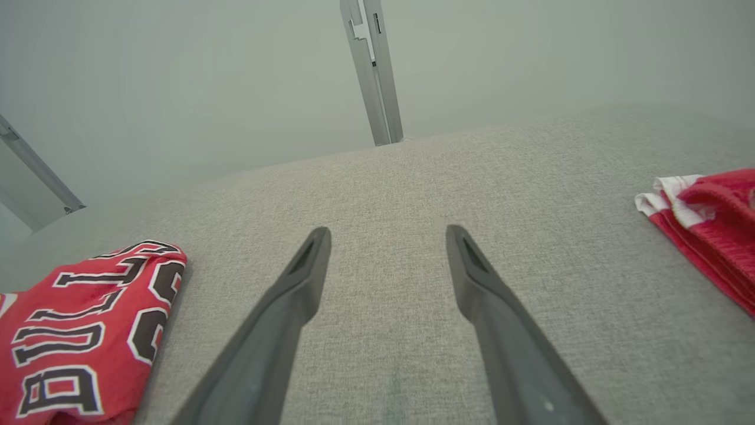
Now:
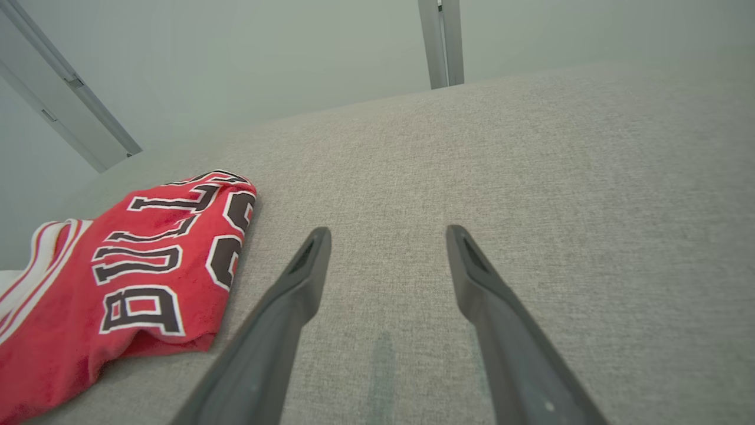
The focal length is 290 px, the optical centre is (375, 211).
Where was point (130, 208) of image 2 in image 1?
[55, 284]
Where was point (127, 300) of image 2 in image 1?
[46, 381]
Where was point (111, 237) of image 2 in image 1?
[33, 316]
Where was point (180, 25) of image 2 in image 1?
[125, 84]
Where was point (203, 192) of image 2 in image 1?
[130, 265]
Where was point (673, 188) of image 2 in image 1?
[536, 243]
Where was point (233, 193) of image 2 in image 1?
[161, 264]
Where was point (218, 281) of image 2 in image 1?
[140, 356]
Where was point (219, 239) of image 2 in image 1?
[143, 313]
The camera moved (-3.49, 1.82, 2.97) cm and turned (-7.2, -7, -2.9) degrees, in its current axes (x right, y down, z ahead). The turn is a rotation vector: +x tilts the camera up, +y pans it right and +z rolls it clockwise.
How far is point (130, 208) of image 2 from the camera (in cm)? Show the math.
Same point in image 1: (55, 284)
Lens distortion: too large to triangulate
Depth: about 21.5 cm
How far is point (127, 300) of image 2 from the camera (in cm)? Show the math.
Same point in image 1: (46, 381)
Lens distortion: too large to triangulate
Depth: about 15.8 cm
